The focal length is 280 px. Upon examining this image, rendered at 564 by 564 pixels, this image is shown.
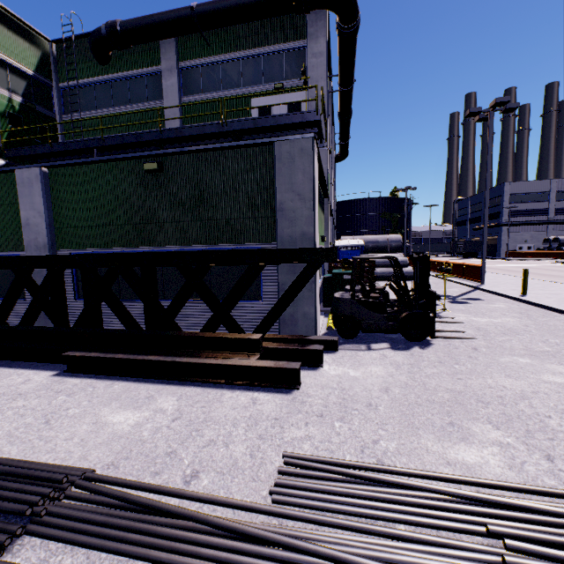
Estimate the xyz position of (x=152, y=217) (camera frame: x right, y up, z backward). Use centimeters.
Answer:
(-367, 183, -796)

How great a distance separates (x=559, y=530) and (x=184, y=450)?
367 cm

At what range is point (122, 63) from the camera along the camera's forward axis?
16.1m

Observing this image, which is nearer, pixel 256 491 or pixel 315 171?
pixel 256 491

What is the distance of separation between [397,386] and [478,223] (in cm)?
7962

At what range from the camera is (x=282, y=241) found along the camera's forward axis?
23.2 feet

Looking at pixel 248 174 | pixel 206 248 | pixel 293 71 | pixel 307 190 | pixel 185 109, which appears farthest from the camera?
pixel 185 109

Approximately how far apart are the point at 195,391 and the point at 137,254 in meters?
3.76

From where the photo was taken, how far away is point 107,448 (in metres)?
3.55

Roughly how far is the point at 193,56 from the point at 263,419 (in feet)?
60.9

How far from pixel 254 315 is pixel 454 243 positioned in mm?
63609

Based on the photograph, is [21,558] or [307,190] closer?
[21,558]

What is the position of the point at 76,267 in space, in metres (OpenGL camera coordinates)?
(-5.24, 0.37, -7.18)

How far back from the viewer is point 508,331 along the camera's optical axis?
312 inches

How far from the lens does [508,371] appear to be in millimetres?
5430

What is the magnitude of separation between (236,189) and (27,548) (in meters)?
6.90

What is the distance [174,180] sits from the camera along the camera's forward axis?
770cm

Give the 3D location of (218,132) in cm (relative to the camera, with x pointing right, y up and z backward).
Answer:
(-274, 641, -1211)

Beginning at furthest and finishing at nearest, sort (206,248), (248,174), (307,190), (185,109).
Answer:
(185,109), (206,248), (248,174), (307,190)

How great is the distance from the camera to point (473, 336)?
762cm

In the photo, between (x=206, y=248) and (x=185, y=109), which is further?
(x=185, y=109)

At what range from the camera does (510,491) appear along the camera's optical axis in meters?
2.76

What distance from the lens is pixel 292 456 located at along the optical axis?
3.25 m
